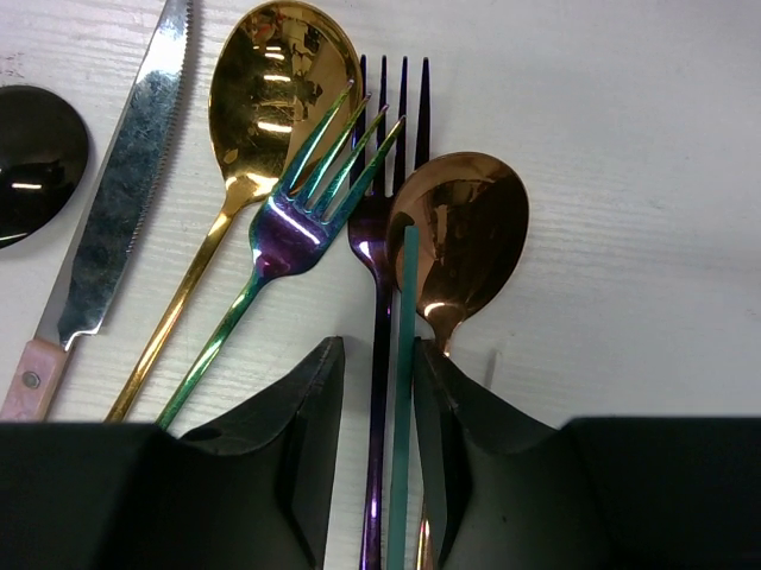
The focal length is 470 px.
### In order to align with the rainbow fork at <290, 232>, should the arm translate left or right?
For the rainbow fork at <290, 232>, it's left.

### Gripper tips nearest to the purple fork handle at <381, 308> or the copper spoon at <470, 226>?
The purple fork handle sits closer.

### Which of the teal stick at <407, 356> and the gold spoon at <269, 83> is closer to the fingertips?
The teal stick — that one's closer.

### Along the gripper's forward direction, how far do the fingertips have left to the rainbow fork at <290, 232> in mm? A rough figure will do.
21 millimeters ahead.

